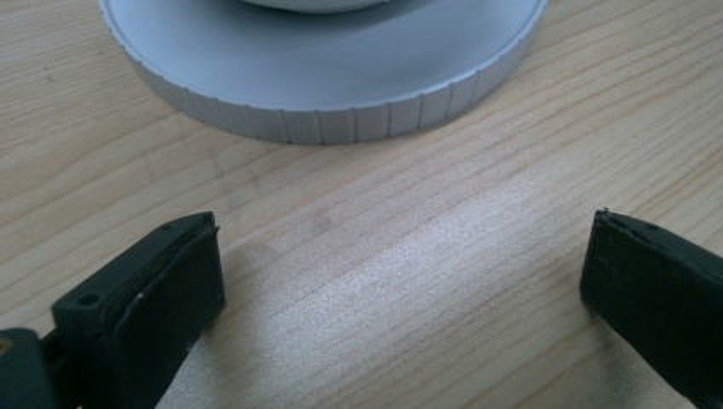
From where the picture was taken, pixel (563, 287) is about 106 millimetres away.
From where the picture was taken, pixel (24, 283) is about 107 millimetres away.
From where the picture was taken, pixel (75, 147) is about 127 millimetres away.
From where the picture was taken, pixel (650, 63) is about 135 millimetres away.
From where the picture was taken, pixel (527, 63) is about 137 millimetres away.
